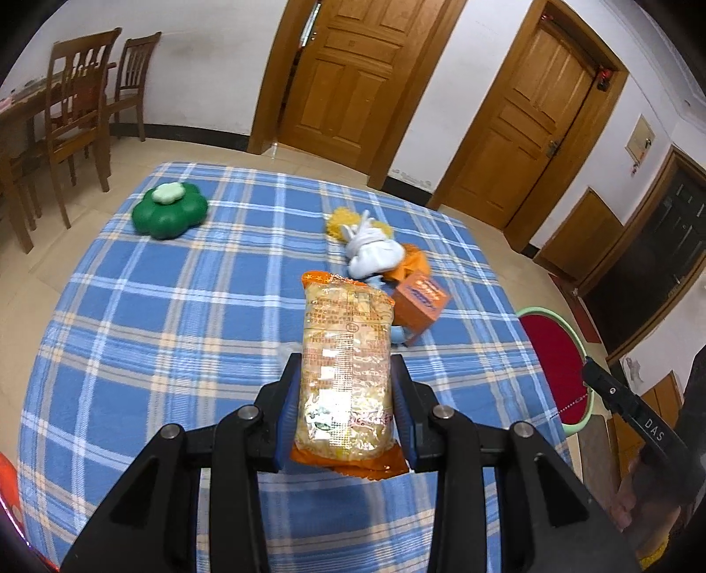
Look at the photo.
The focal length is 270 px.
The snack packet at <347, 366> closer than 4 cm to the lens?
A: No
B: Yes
A
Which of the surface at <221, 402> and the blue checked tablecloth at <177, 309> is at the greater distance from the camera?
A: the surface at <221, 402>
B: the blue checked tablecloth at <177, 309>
B
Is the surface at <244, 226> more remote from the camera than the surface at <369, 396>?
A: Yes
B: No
A
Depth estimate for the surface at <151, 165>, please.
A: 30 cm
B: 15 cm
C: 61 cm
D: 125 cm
D
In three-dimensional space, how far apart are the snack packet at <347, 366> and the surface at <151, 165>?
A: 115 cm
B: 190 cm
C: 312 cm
B
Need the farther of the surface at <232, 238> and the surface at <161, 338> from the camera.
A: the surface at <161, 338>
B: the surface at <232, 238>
B
